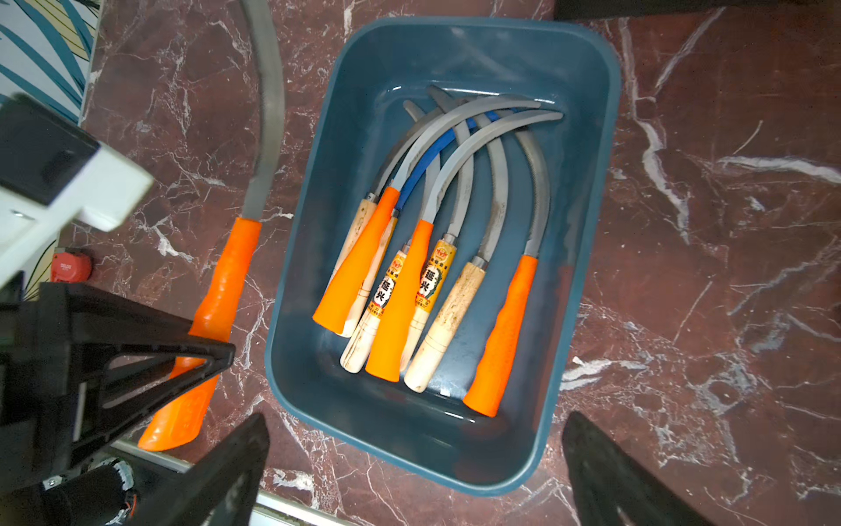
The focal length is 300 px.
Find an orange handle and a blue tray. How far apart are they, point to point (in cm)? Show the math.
Orange handle: pixel (483, 399), depth ≈ 27.5 cm
Blue tray: pixel (547, 61), depth ≈ 26.7 cm
Gap in the image plane ≈ 29.4 cm
Depth gap = 27.5 - 26.7 = 0.8 cm
Distance = sqrt(gap in the image plane^2 + depth gap^2) = sqrt(29.4^2 + 0.8^2) = 29.4 cm
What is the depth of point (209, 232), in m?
0.40
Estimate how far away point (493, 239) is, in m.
0.29
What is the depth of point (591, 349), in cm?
27.7
